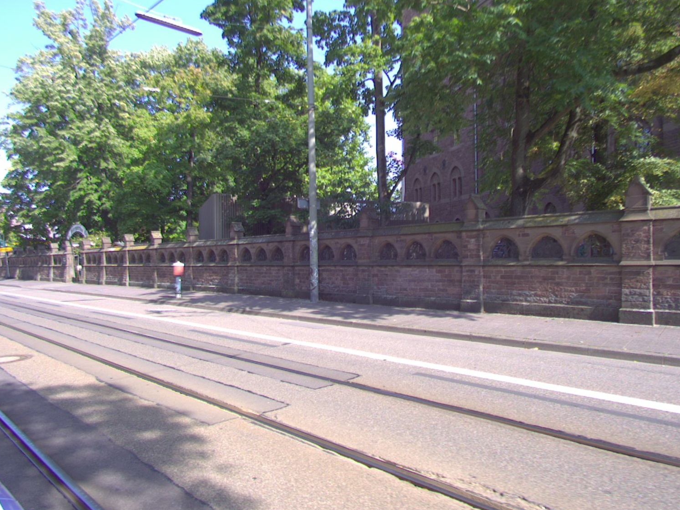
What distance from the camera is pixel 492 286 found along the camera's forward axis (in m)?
10.9

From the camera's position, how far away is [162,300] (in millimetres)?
17935

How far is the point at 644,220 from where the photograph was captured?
8769 millimetres

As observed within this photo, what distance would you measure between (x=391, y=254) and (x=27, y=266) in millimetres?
39234

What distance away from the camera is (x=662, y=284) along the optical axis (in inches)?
341

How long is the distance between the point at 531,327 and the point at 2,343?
32.7 ft

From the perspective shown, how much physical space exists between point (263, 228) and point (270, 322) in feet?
36.3

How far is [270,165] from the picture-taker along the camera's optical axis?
72.0 ft

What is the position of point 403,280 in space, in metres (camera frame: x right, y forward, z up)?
(1.79, 12.73, -0.70)

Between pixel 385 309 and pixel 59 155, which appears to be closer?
pixel 385 309

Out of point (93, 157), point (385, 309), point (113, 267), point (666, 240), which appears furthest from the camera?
point (93, 157)

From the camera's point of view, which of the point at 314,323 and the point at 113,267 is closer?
the point at 314,323

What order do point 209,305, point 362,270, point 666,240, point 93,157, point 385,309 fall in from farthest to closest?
point 93,157 > point 209,305 > point 362,270 > point 385,309 > point 666,240

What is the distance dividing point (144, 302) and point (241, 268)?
160 inches

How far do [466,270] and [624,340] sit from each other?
4.25m

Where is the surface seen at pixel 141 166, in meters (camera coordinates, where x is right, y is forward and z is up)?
(-13.96, 32.04, 6.06)

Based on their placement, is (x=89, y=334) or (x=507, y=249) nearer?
(x=89, y=334)

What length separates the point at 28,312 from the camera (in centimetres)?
1429

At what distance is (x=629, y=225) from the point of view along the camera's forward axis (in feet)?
29.3

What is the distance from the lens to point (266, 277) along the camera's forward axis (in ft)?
55.7

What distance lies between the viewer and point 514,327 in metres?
8.89

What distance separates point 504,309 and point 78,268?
1243 inches

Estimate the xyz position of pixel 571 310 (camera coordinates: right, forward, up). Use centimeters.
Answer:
(498, 970, -116)
